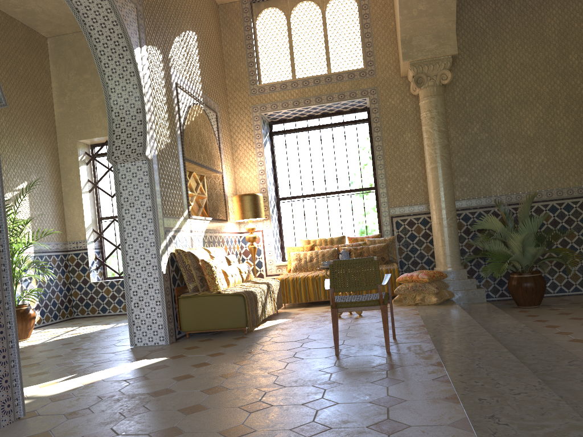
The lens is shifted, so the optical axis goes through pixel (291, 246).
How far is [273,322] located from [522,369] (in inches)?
213

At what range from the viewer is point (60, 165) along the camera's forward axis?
561 inches

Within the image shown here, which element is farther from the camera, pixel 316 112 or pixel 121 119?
pixel 316 112

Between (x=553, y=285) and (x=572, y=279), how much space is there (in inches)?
17.2

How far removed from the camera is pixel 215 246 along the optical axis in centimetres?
1124

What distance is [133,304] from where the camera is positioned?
8493mm

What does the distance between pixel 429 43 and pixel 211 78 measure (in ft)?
16.8

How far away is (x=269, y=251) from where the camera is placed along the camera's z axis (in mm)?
13181

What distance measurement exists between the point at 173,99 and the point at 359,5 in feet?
20.1

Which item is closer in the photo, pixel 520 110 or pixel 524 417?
pixel 524 417

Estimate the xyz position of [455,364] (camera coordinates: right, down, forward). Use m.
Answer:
(1.76, 1.27, 5.42)

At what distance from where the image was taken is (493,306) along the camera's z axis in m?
10.2

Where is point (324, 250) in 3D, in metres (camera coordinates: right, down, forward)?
(0.80, 0.08, 12.30)

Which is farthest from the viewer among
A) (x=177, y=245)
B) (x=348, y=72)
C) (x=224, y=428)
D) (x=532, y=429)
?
(x=348, y=72)

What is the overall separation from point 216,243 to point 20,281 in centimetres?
510

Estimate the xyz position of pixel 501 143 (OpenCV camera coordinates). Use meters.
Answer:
(5.04, -2.49, 12.11)

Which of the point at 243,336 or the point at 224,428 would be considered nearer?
the point at 224,428

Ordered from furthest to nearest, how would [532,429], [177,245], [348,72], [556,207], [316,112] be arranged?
[316,112] > [348,72] > [556,207] > [177,245] > [532,429]

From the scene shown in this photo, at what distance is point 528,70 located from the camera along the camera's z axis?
39.3 feet

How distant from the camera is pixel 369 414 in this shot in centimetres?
413

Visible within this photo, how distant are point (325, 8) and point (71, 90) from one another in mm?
7345

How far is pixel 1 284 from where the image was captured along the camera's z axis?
4.91 meters

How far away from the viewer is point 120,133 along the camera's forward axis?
8.44 metres
